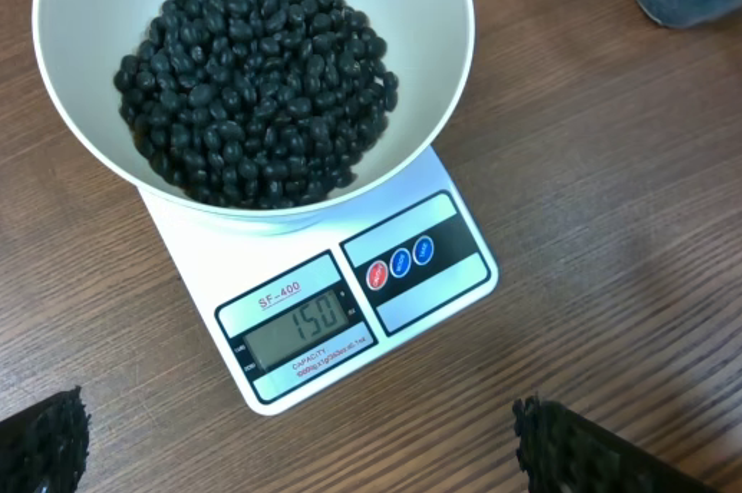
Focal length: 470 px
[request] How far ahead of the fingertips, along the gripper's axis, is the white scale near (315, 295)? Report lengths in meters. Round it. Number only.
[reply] 0.14
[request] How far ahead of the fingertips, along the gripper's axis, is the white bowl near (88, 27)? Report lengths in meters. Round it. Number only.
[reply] 0.15
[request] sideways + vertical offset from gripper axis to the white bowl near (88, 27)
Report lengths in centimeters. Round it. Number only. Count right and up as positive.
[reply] (-10, 7)
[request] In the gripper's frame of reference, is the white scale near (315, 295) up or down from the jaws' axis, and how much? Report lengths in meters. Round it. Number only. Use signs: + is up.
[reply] -0.05
